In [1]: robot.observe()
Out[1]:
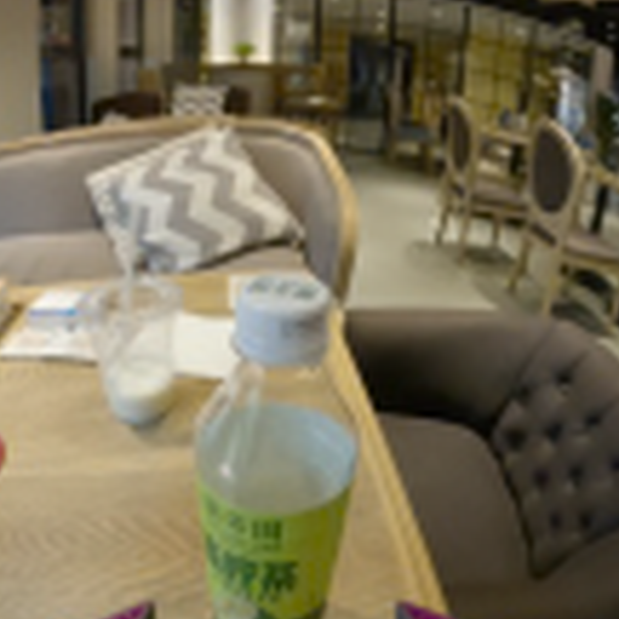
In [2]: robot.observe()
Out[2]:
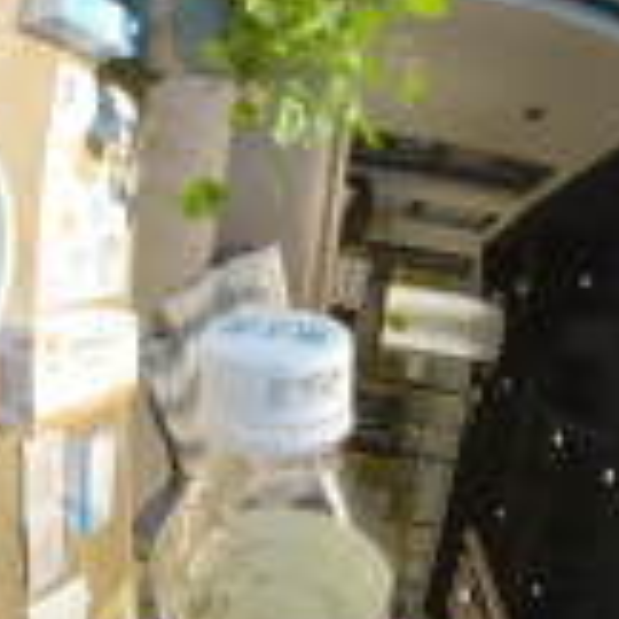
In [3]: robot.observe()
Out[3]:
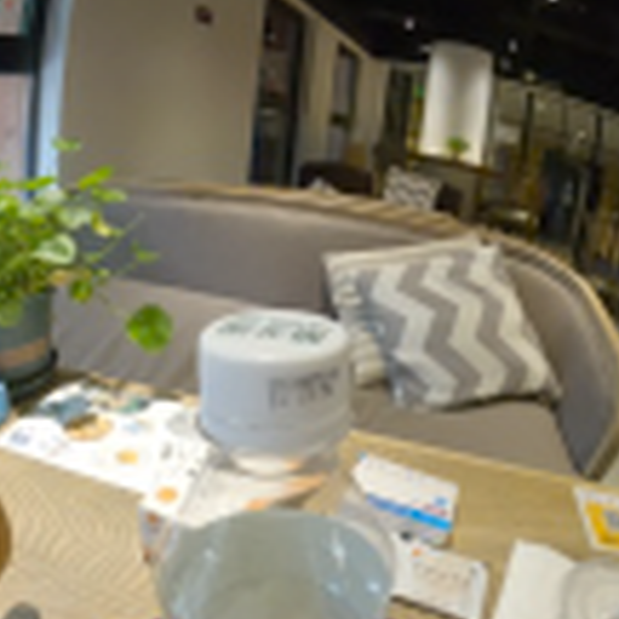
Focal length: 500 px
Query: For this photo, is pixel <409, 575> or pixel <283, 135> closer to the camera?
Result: pixel <409, 575>
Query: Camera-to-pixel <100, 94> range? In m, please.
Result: 1.82
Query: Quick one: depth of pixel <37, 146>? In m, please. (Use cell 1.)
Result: 1.45
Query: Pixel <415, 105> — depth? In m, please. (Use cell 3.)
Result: 5.60
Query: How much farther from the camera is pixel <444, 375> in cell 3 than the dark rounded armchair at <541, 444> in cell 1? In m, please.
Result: 0.35
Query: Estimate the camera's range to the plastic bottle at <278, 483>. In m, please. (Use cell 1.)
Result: 0.17
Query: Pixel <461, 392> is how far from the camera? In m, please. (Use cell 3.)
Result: 1.05
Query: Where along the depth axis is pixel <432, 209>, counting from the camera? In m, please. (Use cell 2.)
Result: 5.74
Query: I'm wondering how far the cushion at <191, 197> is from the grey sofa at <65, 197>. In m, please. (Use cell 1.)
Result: 0.52
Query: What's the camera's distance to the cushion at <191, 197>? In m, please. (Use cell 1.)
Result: 1.28
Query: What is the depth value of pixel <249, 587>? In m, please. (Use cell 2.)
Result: 0.08
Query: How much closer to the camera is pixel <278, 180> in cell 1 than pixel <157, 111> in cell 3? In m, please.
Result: 0.83
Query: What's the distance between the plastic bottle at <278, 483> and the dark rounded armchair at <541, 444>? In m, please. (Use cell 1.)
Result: 0.67
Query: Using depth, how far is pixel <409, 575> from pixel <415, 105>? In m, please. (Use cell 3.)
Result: 6.04
